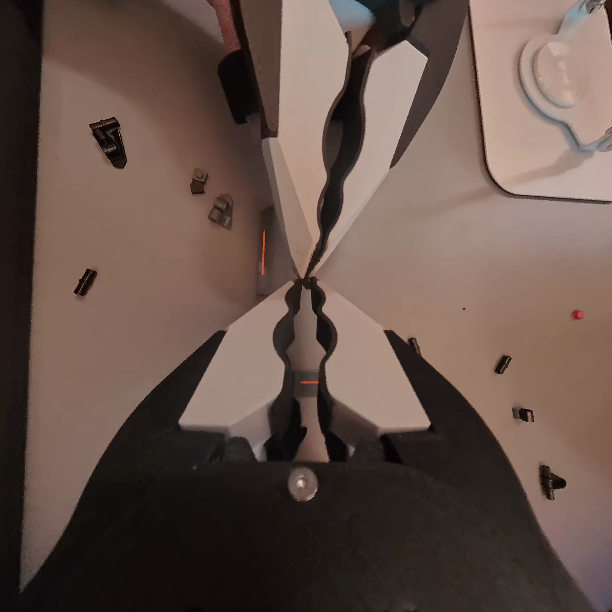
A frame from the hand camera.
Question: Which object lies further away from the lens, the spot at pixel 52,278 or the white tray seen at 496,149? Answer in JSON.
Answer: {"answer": "white tray seen at 496,149"}

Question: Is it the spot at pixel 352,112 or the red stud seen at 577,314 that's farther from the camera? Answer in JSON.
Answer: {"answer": "red stud seen at 577,314"}

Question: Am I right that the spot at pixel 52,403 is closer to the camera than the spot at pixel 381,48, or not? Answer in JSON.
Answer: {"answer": false}

